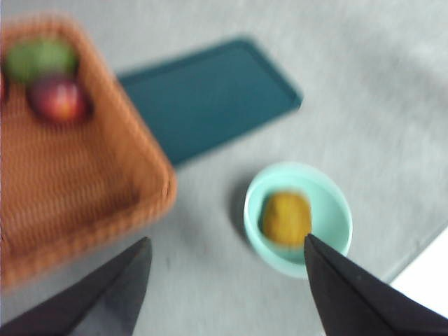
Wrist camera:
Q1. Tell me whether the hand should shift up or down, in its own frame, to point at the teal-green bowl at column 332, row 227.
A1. down

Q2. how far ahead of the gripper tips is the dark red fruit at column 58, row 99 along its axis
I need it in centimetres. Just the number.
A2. 23.3

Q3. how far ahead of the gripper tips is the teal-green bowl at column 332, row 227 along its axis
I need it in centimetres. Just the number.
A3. 21.6

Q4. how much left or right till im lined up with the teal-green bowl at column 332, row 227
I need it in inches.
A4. right by 4.6

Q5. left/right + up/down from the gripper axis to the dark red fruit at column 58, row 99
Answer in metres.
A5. left by 0.179 / up by 0.021

